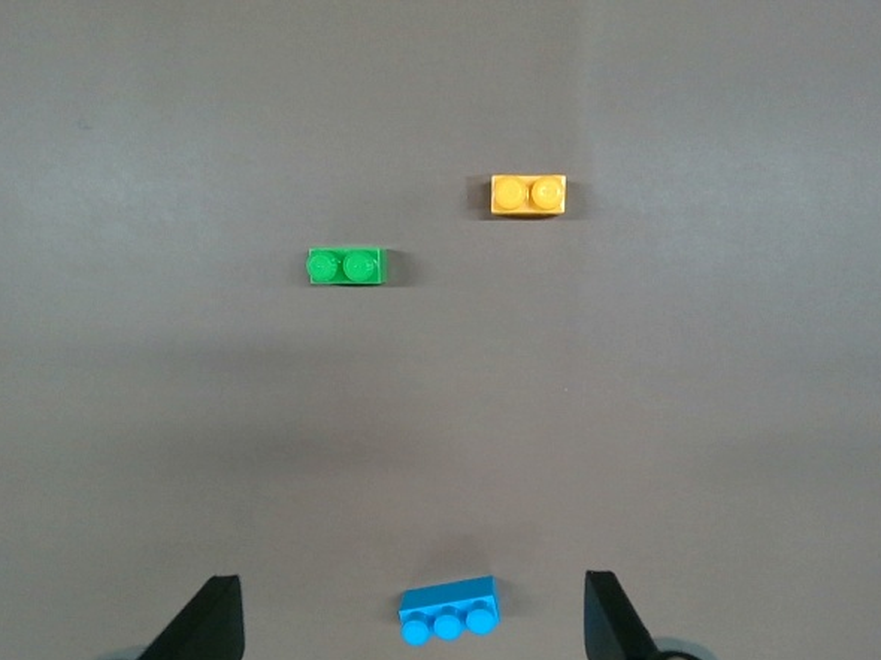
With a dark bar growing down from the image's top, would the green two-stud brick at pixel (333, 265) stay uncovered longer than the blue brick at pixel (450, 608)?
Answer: no
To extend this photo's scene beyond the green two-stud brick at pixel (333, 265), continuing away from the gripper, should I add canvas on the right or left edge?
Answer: left
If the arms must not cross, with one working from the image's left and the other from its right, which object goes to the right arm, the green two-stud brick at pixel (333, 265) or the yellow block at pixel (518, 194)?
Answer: the yellow block
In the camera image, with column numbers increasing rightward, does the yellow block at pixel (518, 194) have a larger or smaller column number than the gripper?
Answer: larger
